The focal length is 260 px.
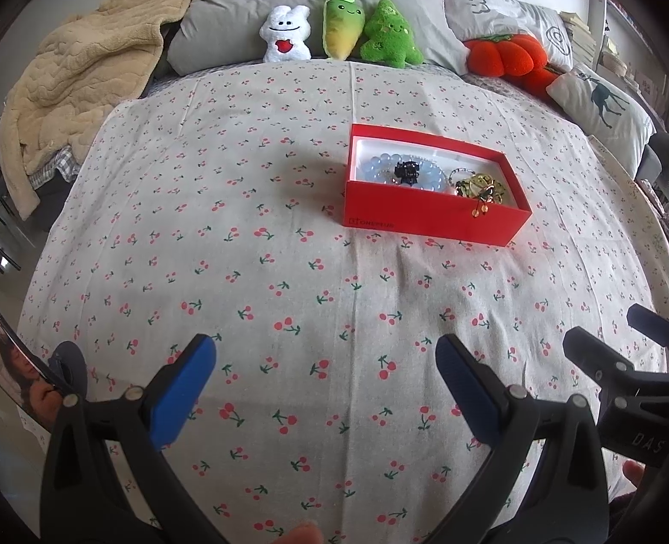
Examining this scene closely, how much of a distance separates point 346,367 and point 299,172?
20.4 cm

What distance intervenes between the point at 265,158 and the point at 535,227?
339 mm

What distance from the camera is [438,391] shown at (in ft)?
0.53

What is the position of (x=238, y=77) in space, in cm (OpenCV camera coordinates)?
(-17.2, -35.2, 35.8)

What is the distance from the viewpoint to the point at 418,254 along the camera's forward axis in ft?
0.74

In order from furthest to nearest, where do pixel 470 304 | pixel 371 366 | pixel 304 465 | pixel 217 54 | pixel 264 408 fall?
pixel 217 54 > pixel 470 304 > pixel 371 366 > pixel 264 408 > pixel 304 465

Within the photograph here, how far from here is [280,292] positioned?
7.74 inches

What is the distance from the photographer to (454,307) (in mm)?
198

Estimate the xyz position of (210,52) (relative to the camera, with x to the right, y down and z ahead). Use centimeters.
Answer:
(-33.5, -60.2, 47.0)

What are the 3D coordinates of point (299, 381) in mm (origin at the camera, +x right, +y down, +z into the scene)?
(-23, 73, 163)

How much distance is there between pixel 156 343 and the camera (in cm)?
16.9

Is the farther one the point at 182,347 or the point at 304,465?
the point at 182,347

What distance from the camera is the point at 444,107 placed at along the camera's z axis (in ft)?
1.16

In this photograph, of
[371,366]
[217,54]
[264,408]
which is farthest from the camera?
[217,54]

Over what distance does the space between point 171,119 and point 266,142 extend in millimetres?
244

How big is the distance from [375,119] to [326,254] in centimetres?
25.4

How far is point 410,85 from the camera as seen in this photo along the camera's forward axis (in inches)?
14.29

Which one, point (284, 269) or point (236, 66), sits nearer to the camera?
point (284, 269)

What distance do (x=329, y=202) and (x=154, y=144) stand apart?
1.153 feet

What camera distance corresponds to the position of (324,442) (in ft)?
0.46

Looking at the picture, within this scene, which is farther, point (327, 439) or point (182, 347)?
point (182, 347)

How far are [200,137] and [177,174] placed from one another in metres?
0.08

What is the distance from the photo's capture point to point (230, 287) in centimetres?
19.6
